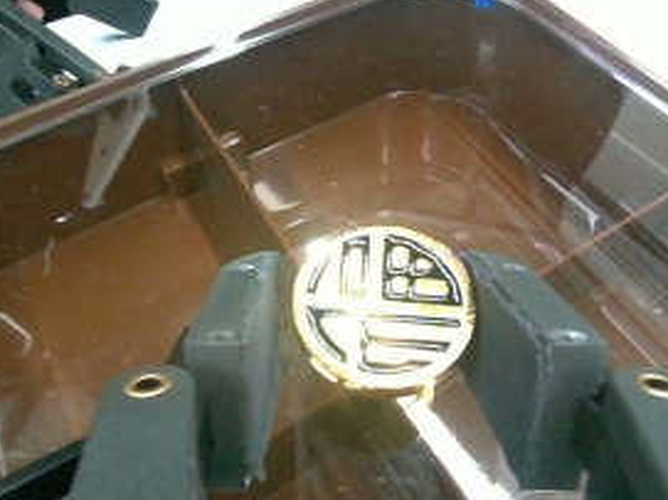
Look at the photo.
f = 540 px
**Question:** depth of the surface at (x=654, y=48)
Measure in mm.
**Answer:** about 279 millimetres

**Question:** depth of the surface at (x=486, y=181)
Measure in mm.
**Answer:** about 223 millimetres

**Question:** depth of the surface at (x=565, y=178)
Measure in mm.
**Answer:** about 216 millimetres

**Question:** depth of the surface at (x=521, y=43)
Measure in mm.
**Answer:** about 210 millimetres

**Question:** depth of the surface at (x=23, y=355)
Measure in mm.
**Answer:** about 185 millimetres

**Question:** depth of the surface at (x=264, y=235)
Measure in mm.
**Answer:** about 171 millimetres

